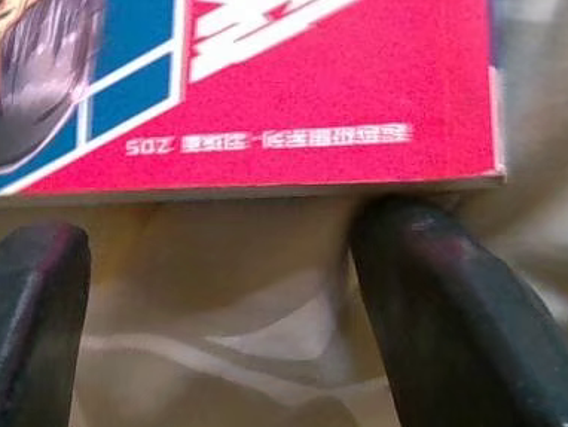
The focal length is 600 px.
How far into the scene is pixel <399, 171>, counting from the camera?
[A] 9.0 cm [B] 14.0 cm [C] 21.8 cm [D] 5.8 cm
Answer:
[A] 9.0 cm
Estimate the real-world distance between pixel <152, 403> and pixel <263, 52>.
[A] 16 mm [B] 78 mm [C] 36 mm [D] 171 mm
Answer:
[B] 78 mm
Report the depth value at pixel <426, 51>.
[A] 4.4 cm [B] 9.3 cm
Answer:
[B] 9.3 cm
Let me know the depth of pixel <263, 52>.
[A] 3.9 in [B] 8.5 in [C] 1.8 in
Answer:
[A] 3.9 in
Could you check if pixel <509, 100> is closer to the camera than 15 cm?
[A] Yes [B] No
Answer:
[A] Yes
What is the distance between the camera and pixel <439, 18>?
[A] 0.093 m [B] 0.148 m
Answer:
[A] 0.093 m
